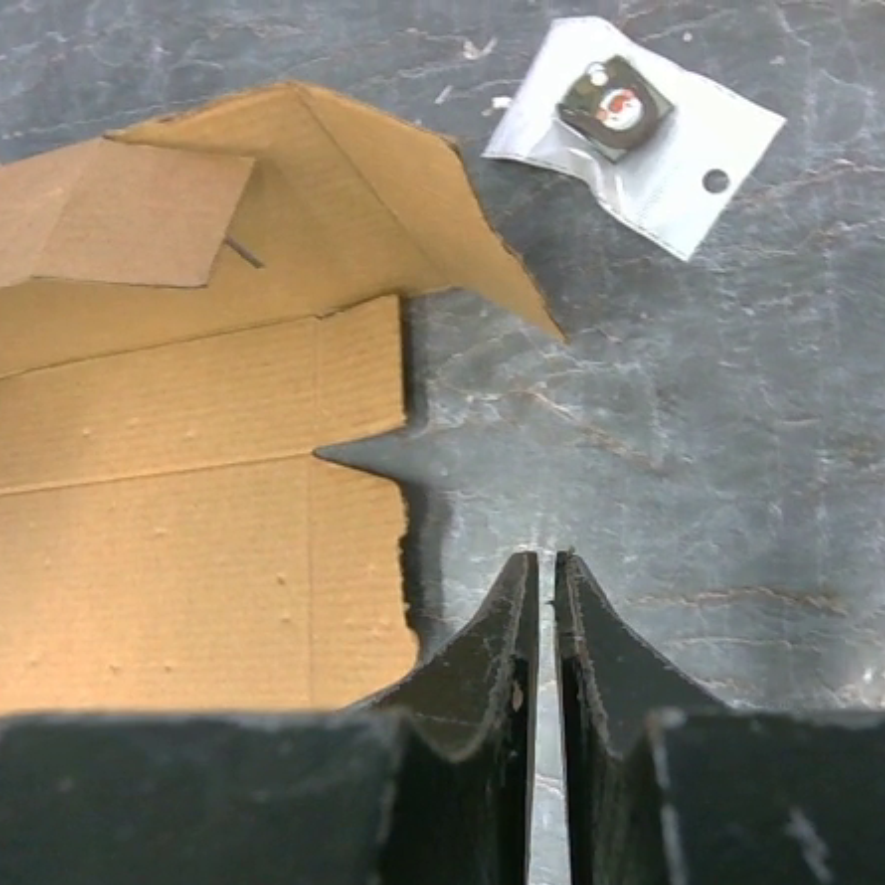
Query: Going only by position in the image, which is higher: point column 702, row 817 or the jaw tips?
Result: The jaw tips are higher in the image.
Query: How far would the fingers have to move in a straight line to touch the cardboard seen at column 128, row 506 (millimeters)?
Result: I'd put it at 208 mm.
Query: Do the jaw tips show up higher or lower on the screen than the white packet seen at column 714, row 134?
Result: The jaw tips are lower in the image.
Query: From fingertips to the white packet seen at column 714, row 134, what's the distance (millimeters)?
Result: 157 mm, roughly.
